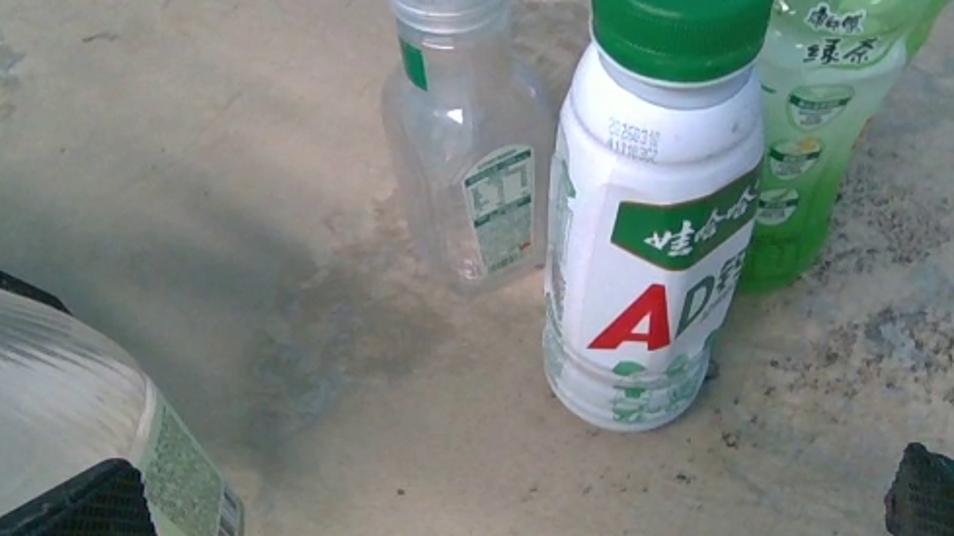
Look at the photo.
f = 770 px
In OpenGL-style texture coordinates with v = 0 at the bottom of the image, which has the greater v, the green bottle seen at x=839, y=30 or the white bottle seen at x=648, y=281?
1. the white bottle
2. the green bottle
2.
To bring the white bottle seen at x=648, y=281 into the middle of the view after focusing on the green bottle seen at x=839, y=30, should I tell the operator to pan right or left?
1. right
2. left
2.
Which way, right or left, should you tell someone standing in front of the camera and facing it to turn so the white bottle seen at x=648, y=281 is straight ahead?
1. right
2. left
2.
Would a gripper entering from the right border of the photo reach the green bottle seen at x=839, y=30 sooner than one entering from the left border?
1. no
2. yes
2.
